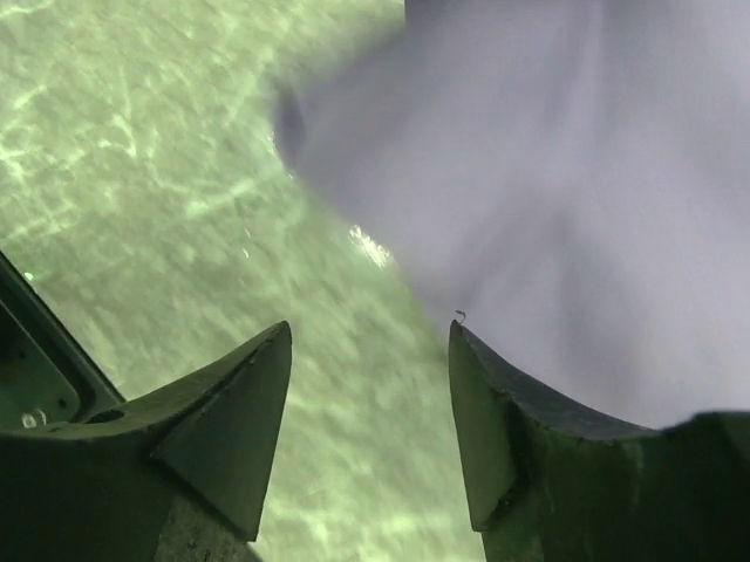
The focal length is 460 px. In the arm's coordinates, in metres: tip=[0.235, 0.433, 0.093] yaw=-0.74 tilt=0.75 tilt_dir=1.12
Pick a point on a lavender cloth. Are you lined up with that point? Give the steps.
Lavender cloth: pixel (543, 155)
Spot straight below the gripper: (416, 292)
Gap right in the image ≈ 0.055 m
Gap up in the image ≈ 0.063 m
Image right, in the arm's axes = (cos(yaw), sin(yaw)) = (cos(-0.74), sin(-0.74)) = (0.738, -0.674)
Image up, in the arm's axes = (-sin(yaw), cos(yaw)) = (0.674, 0.738)
Move = gap right × image right + gap up × image up = 0.055 × (0.738, -0.674) + 0.063 × (0.674, 0.738) = (0.083, 0.009) m
New position = tip + move = (0.235, 0.433) + (0.083, 0.009) = (0.318, 0.442) m
Length of the move = √(0.083² + 0.009²) = 0.083 m
Lined up (within 0.02 m)? 0.083 ≥ 0.02, so no
